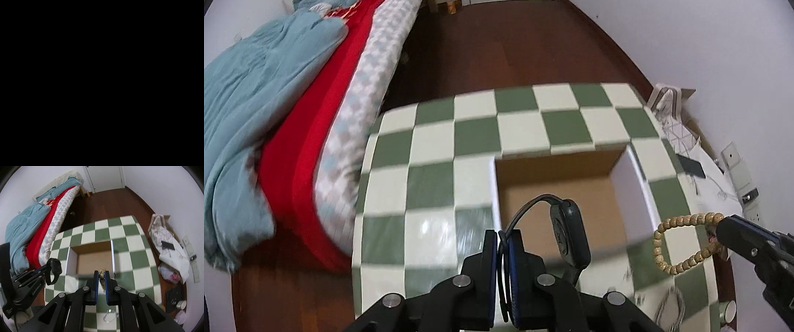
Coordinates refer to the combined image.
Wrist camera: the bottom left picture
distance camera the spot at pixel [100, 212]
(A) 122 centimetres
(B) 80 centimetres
A

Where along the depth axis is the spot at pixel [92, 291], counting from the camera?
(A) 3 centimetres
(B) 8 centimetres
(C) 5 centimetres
B

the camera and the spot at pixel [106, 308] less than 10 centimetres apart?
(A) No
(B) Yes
A

